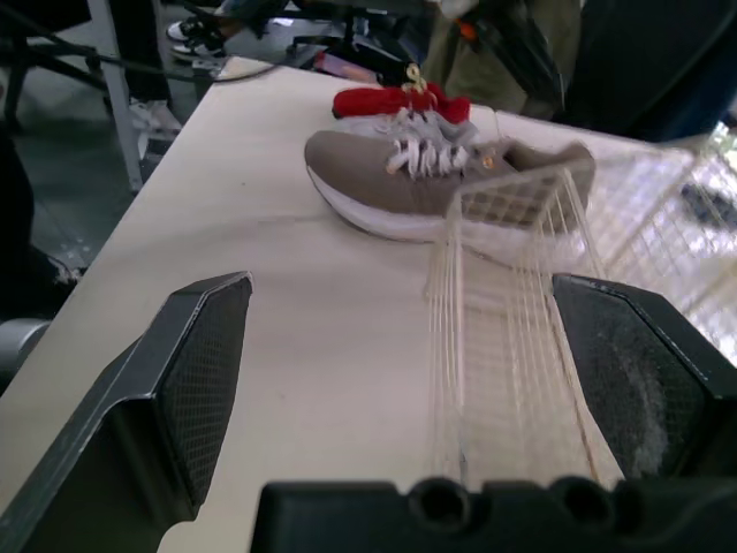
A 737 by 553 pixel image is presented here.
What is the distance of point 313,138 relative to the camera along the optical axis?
0.421 metres

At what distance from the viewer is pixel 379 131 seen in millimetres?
450

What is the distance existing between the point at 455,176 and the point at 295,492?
36.1 cm

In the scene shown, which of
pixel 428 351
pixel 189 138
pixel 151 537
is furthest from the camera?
pixel 189 138

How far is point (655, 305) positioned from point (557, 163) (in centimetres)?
32.5

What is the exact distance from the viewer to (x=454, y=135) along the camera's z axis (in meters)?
0.446

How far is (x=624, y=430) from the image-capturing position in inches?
2.97

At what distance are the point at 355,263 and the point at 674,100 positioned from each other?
787mm

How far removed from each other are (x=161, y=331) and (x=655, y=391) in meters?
0.076

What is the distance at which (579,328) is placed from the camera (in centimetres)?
9.2

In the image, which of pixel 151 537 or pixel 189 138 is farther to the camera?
pixel 189 138

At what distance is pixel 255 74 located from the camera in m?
0.597

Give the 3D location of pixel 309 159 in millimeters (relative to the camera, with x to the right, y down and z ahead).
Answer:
(-54, -105, 403)

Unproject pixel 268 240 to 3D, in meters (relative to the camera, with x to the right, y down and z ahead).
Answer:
(-0.085, -0.031, 0.381)

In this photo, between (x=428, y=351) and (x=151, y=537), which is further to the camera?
(x=428, y=351)

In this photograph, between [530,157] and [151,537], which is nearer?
[151,537]

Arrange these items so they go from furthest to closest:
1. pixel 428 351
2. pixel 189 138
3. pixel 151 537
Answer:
pixel 189 138 → pixel 428 351 → pixel 151 537

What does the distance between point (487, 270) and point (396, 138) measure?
155 mm

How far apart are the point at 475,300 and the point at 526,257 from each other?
0.212ft

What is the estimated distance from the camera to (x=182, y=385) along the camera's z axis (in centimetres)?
6.6

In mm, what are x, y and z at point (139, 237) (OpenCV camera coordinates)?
(-188, -32, 368)

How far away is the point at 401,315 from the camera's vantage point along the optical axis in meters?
0.345

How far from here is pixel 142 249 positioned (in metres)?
0.360
